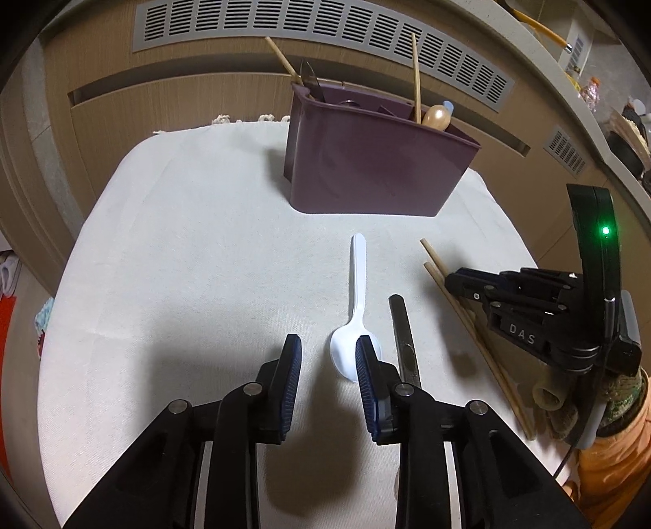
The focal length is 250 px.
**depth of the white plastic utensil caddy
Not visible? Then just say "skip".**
skip

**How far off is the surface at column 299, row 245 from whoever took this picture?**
196 mm.

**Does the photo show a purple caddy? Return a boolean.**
True

